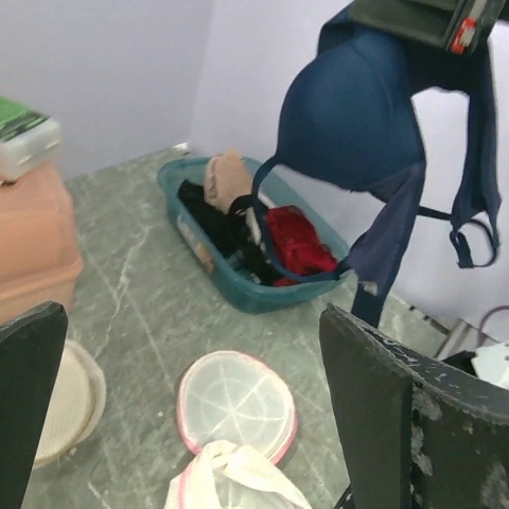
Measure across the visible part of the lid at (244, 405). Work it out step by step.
True size: about 15.0 cm
Endpoints: (179, 398), (294, 411)
Apparent size = sqrt((294 - 179)^2 + (411 - 398)^2) = 116 px
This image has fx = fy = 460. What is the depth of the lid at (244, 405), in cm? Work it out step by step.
Depth = focal length * true size / apparent size = 460 * 15.0 / 116 = 59.5 cm
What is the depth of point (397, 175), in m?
0.39
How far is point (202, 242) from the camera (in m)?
0.72
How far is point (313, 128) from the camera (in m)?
0.39
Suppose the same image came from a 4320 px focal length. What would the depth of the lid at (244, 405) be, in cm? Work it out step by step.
Depth = focal length * true size / apparent size = 4320 * 15.0 / 116 = 558.6 cm
